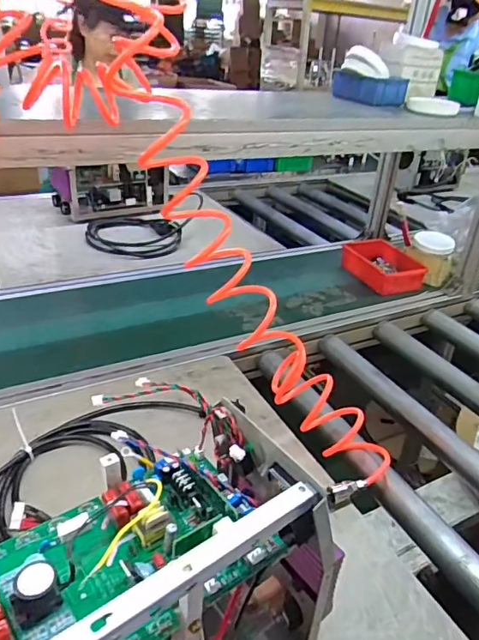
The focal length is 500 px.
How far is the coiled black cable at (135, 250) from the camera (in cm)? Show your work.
Opposite edges: (85, 234), (181, 240)
Actual size ≈ 26.0 cm
Size in the image = √((181 - 85)² + (240 - 234)²) = 96 px
Distance from the camera = focal length × actual size / size in the image = 500 × 26.0 / 96 = 135.4 cm
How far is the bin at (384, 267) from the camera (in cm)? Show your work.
Opposite edges: (344, 244), (419, 290)
Actual size ≈ 22.1 cm
Size in the image = √((419 - 344)² + (290 - 244)²) = 88 px
Distance from the camera = focal length × actual size / size in the image = 500 × 22.1 / 88 = 125.6 cm
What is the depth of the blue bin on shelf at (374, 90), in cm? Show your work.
Opposite edges: (331, 83), (406, 94)
Actual size ≈ 15.9 cm
Size in the image = √((406 - 331)² + (94 - 83)²) = 76 px
Distance from the camera = focal length × actual size / size in the image = 500 × 15.9 / 76 = 104.6 cm
